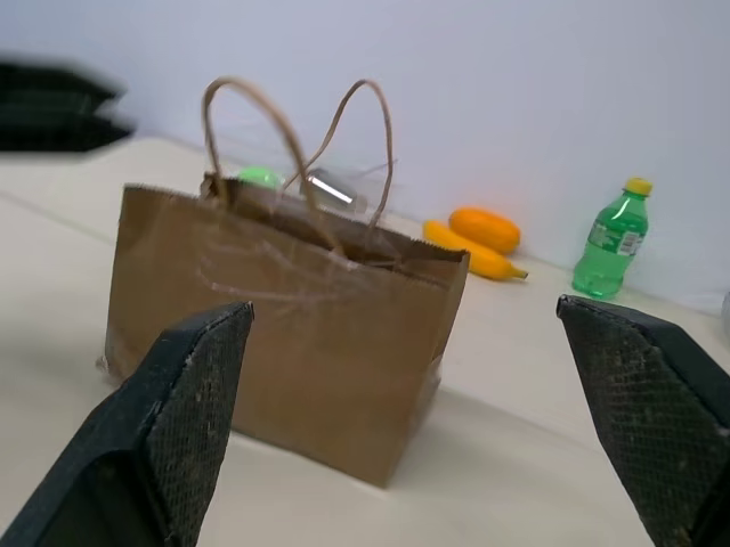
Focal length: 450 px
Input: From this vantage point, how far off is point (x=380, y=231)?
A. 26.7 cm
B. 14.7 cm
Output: A
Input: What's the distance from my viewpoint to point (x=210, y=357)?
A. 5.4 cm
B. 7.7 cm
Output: B
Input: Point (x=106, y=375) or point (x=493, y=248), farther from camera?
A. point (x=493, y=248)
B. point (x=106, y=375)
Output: A
